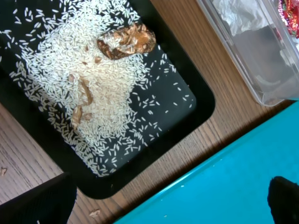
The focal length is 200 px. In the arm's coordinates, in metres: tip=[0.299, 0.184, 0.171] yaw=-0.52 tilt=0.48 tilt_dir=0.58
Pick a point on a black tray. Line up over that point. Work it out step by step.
Black tray: at (188, 118)
Spot straight below the gripper: (142, 133)
Gap right in the picture ≈ 0.062 m
Gap up in the picture ≈ 0.021 m
Picture right, in the arm's axes = (cos(yaw), sin(yaw)) = (cos(-0.52), sin(-0.52)) = (0.868, -0.497)
Picture up, in the arm's axes = (-sin(yaw), cos(yaw)) = (0.497, 0.868)
Move = gap right * picture right + gap up * picture up = 0.062 * (0.868, -0.497) + 0.021 * (0.497, 0.868) = (0.064, -0.013) m
Goal = tip + move = (0.299, 0.184) + (0.064, -0.013) = (0.363, 0.171) m
Length of the move = sqrt(0.064^2 + (-0.013)^2) = 0.065 m
Lined up before moving (within 0.02 m)? 0.065 >= 0.02, so no
